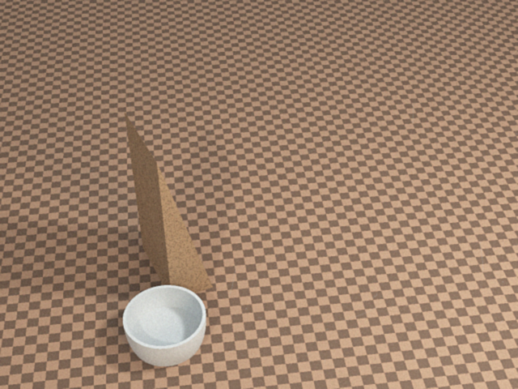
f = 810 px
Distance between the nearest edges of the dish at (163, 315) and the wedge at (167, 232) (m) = 0.007
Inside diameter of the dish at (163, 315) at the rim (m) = 0.069
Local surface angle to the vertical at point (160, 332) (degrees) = 90
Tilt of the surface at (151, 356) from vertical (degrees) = 6
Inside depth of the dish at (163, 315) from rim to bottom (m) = 0.024
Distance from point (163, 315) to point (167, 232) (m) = 0.088
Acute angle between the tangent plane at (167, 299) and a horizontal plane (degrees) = 83
